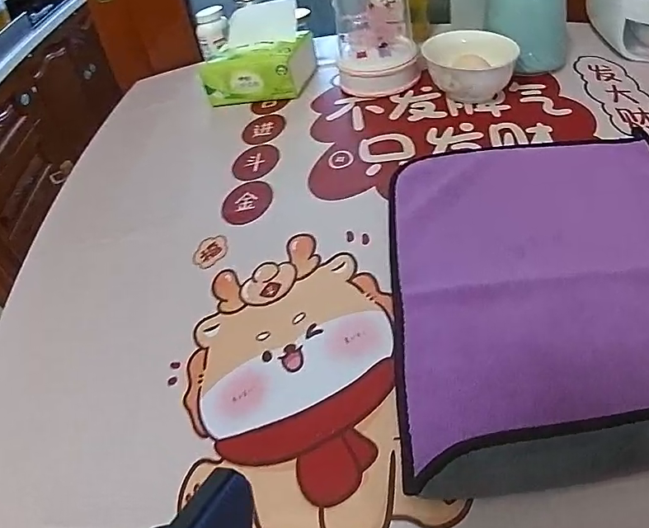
Operator: I want to know how far point (193, 526) is from the camera.
Robot: I'd estimate 3.4 inches.
Operator: Depth estimate for point (189, 459), please.
Robot: 13.6 inches.
Operator: What's the camera depth reading for point (470, 142)?
Robot: Approximately 20.3 inches.
Operator: What's the distance to point (582, 238) from the camera position?
Robot: I'd say 15.5 inches.
Operator: In this picture, how far from the camera is point (601, 213)?
Robot: 16.1 inches.
Operator: At what distance from the camera does point (124, 251) appear?
Robot: I'd estimate 20.4 inches.
Operator: Straight-line distance, point (124, 251) to point (470, 142)?
Robot: Around 15.1 inches, point to point.
